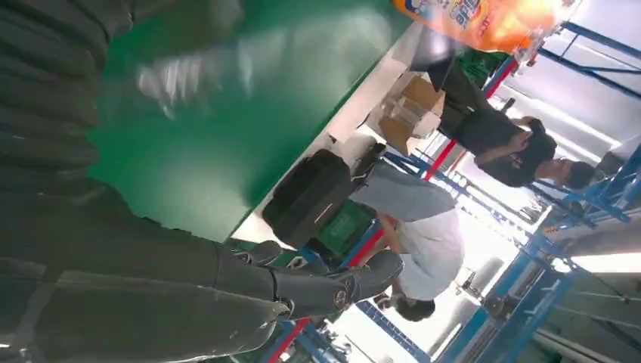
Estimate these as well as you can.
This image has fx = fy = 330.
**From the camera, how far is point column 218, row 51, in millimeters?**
It's about 430mm away.

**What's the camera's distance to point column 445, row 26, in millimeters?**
I'd say 655mm.

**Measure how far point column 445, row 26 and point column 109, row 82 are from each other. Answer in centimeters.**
Estimated: 60.6cm.

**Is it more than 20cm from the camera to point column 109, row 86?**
yes

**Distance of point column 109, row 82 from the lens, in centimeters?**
34.6cm.

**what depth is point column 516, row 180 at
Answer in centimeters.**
Close to 230.2cm.

